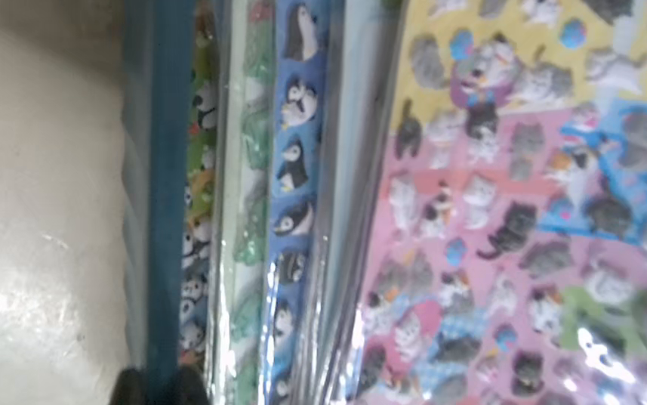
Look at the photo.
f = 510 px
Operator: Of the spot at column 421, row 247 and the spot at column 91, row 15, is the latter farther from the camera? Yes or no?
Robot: No.
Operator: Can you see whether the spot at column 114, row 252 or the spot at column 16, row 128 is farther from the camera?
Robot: For the spot at column 114, row 252 versus the spot at column 16, row 128, the deeper object is the spot at column 114, row 252.
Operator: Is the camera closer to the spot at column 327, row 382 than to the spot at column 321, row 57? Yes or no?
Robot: No.
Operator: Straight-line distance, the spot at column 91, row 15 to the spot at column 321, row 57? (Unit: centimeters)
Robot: In the real scene, the spot at column 91, row 15 and the spot at column 321, row 57 are separated by 6.2 cm, point to point.
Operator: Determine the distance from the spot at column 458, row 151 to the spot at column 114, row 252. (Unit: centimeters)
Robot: A straight line from the spot at column 458, row 151 to the spot at column 114, row 252 would be 9.9 cm long.
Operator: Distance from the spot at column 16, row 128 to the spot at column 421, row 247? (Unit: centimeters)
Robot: A straight line from the spot at column 421, row 247 to the spot at column 16, row 128 would be 10.7 cm long.
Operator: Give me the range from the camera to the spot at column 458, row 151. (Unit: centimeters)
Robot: From where the picture was taken, the spot at column 458, row 151 is about 13.3 cm away.
